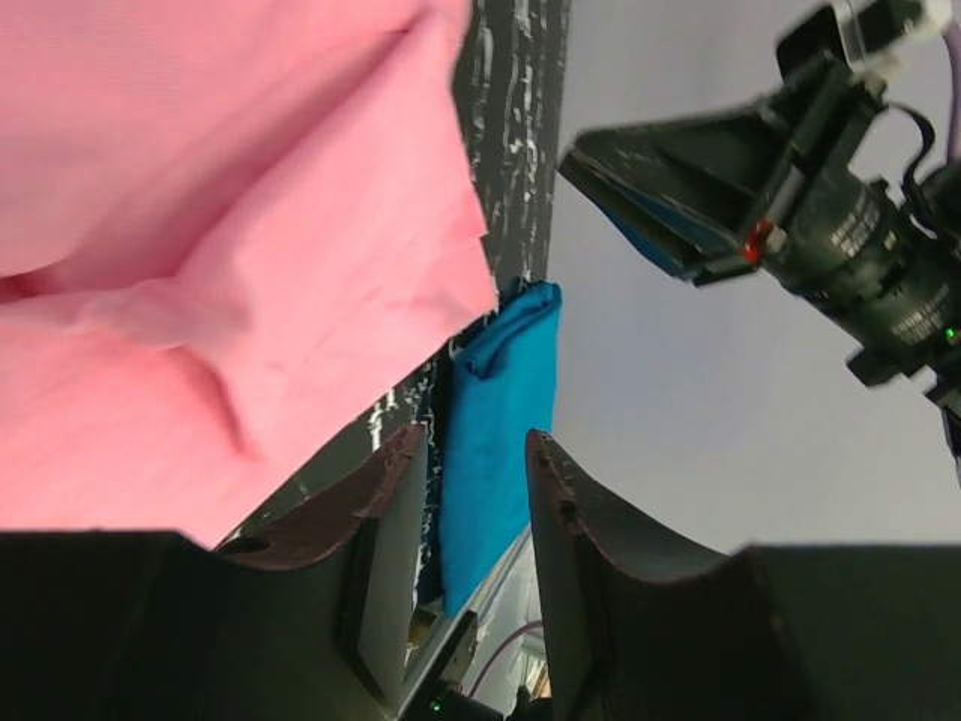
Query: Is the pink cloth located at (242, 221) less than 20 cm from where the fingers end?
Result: Yes.
